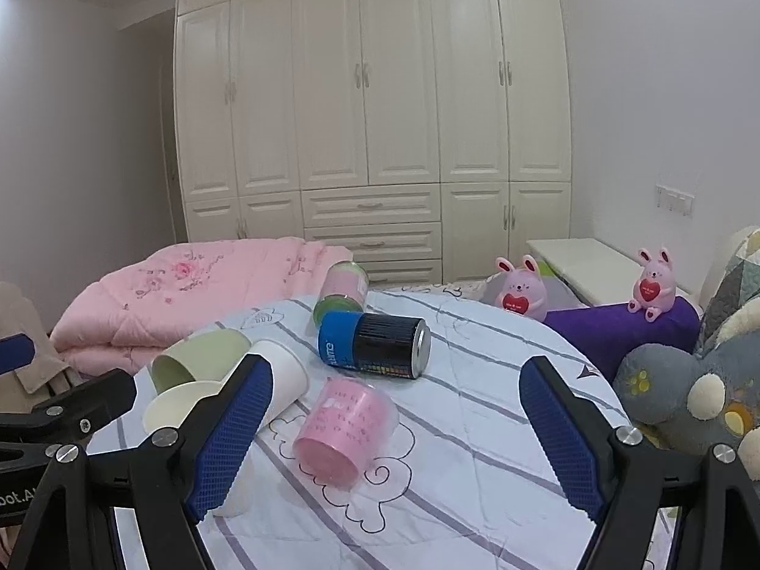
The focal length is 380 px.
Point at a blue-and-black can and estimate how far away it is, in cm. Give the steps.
Pixel: (355, 341)
Opposite edges: (370, 373), (377, 314)
Size in pixels = sqrt((377 - 370)^2 + (373 - 314)^2) = 59 px
Actual size: about 6.2 cm
Depth = focal length * actual size / size in pixels = 380 * 6.2 / 59 = 39.9 cm
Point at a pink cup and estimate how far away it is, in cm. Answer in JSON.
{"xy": [351, 424], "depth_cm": 25.0}
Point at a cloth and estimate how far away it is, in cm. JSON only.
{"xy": [141, 308], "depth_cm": 89.5}
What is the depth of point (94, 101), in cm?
207.2
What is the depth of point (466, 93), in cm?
189.2
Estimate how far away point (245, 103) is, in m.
1.91
